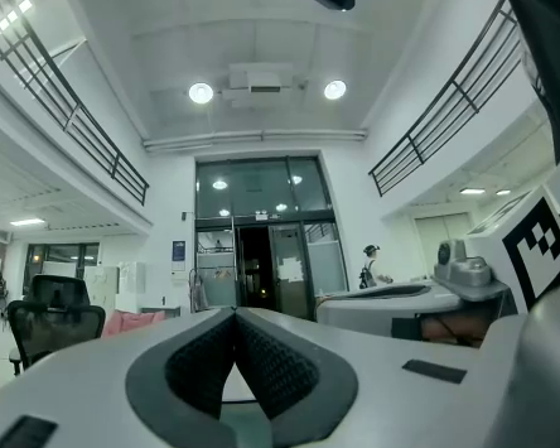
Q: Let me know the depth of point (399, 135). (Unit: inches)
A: 172.1
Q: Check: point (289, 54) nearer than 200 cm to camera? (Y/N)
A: N.
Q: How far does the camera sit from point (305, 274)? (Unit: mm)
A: 4690
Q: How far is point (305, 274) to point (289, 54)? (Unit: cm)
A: 540.5
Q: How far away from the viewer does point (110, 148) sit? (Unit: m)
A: 2.563
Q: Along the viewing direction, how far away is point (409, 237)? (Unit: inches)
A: 211.7
